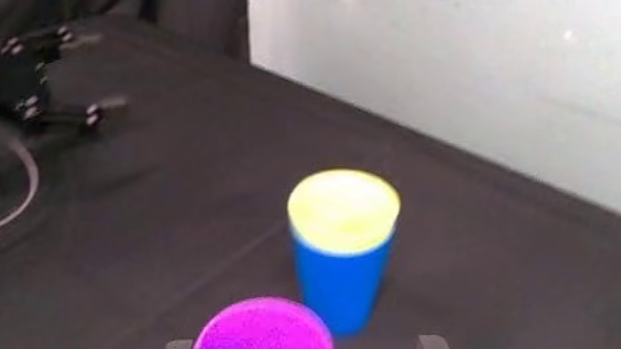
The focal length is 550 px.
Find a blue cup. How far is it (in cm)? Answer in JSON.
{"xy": [341, 211], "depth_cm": 32.1}
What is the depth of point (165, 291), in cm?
39.7
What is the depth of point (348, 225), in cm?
31.0
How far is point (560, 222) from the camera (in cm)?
44.6
